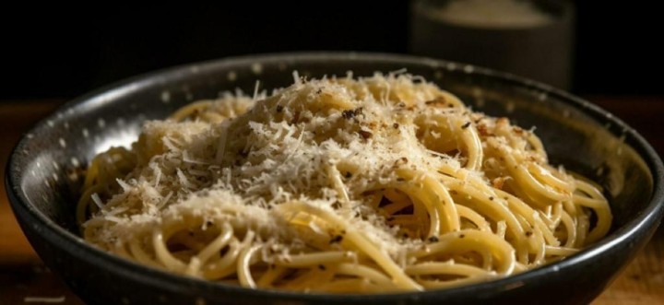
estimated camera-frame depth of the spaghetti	40.5 cm
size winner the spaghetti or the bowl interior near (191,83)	the bowl interior
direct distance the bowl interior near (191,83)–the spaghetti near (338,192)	15.1 cm
